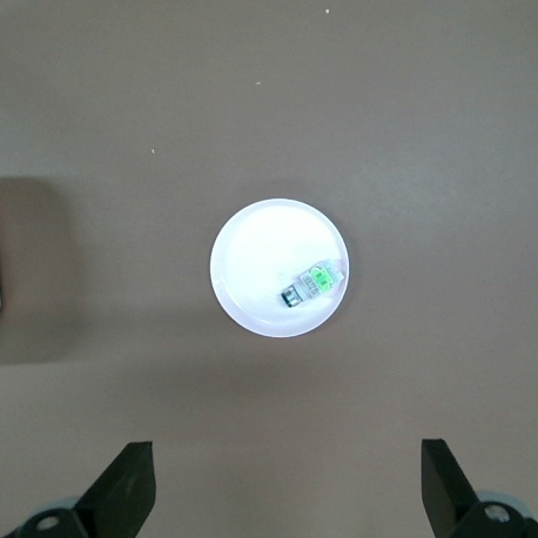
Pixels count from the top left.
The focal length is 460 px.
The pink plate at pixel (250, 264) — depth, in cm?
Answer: About 61.4 cm.
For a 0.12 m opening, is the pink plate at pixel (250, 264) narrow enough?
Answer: Nope.
